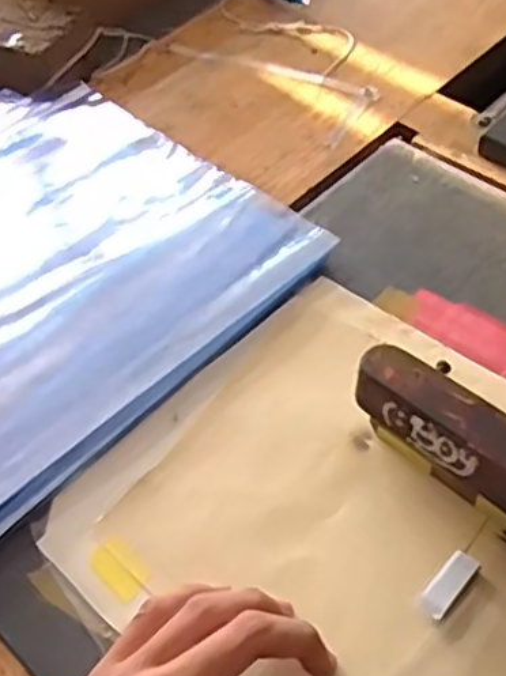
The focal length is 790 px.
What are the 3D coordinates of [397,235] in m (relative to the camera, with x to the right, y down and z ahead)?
(0.090, -0.064, 0.498)

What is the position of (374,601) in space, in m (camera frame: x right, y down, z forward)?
(0.054, 0.118, 0.358)

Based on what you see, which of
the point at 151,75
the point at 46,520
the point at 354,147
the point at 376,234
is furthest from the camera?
the point at 151,75

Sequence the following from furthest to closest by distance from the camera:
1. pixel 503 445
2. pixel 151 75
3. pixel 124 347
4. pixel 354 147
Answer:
pixel 151 75 > pixel 354 147 > pixel 124 347 > pixel 503 445

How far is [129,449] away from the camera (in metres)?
0.412

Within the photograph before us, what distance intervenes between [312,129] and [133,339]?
0.779 ft

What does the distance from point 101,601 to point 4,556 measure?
55mm

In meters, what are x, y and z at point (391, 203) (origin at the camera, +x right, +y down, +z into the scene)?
(0.090, -0.088, 0.521)

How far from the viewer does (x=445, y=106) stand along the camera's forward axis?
595 mm

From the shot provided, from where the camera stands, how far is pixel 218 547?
1.239 feet

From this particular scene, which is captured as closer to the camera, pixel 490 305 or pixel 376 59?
pixel 490 305

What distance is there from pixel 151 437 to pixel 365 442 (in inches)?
4.36

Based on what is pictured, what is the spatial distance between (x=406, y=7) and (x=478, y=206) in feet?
0.903

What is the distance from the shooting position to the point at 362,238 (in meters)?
0.500

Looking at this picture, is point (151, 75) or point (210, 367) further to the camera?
point (151, 75)

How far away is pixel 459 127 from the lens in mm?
577

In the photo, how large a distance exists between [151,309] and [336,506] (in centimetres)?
15.5

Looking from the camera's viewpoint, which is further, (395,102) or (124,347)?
(395,102)

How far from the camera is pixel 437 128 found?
0.578 m

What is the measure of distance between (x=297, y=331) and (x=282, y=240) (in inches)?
2.52

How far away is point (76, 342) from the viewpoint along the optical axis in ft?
1.450

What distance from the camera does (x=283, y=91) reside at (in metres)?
0.617

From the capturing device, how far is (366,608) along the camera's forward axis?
35.7 centimetres
